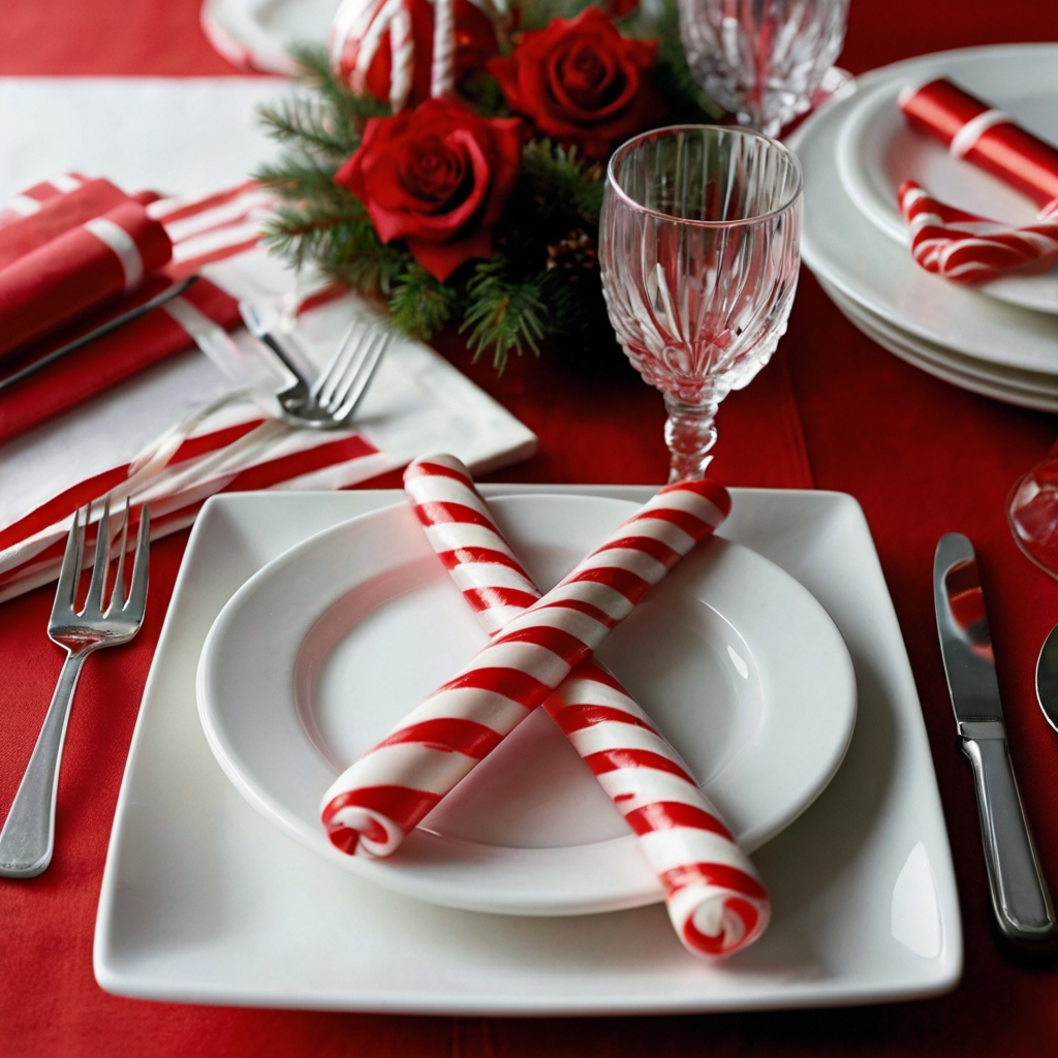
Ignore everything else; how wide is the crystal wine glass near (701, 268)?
0.077 meters
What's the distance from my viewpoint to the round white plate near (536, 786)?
0.551 meters
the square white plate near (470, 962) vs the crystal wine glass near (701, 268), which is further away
the crystal wine glass
